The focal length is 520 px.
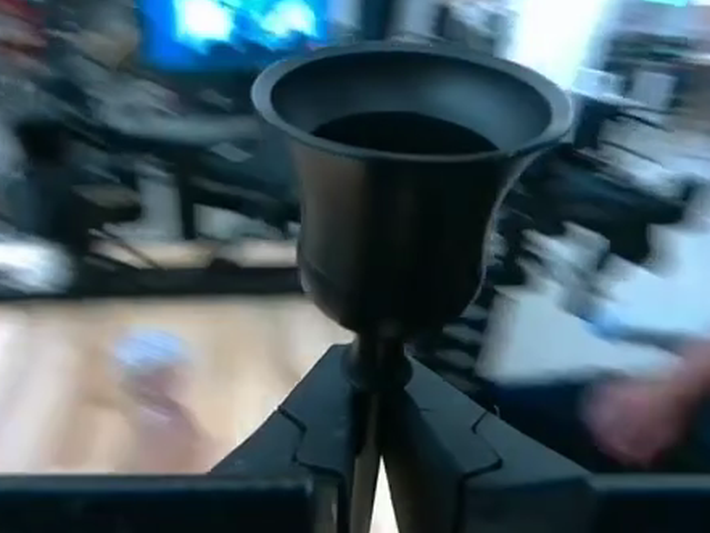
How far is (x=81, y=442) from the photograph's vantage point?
43.4 centimetres

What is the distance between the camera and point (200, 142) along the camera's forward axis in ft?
2.977

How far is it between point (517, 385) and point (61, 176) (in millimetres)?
726

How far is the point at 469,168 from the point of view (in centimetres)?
6.6

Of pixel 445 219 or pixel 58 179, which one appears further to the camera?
pixel 58 179

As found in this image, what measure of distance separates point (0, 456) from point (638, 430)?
75.6 cm

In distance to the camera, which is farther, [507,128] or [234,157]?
[234,157]

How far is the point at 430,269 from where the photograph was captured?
76 millimetres

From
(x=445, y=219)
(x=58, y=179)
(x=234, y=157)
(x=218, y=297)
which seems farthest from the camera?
(x=234, y=157)

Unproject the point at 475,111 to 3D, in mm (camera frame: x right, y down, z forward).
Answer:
(20, -25, 88)

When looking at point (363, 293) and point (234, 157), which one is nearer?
point (363, 293)

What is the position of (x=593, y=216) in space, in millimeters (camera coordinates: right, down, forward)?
(293, -61, 665)

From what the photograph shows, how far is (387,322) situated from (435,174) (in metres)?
0.025

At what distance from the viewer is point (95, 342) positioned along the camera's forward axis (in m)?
0.567

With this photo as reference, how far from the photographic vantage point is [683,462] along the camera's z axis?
70.3 cm

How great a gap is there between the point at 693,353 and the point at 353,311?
2.700ft

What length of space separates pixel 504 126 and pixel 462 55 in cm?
1.4

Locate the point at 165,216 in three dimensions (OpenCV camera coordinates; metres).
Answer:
(-0.354, -0.093, 0.949)

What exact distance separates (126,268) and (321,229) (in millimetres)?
680

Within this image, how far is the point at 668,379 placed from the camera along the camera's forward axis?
29.24 inches

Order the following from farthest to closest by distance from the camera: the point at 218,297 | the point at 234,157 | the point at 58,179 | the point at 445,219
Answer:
the point at 234,157 > the point at 218,297 > the point at 58,179 > the point at 445,219

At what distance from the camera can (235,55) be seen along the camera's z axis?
981 mm

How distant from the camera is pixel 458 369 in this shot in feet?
2.632
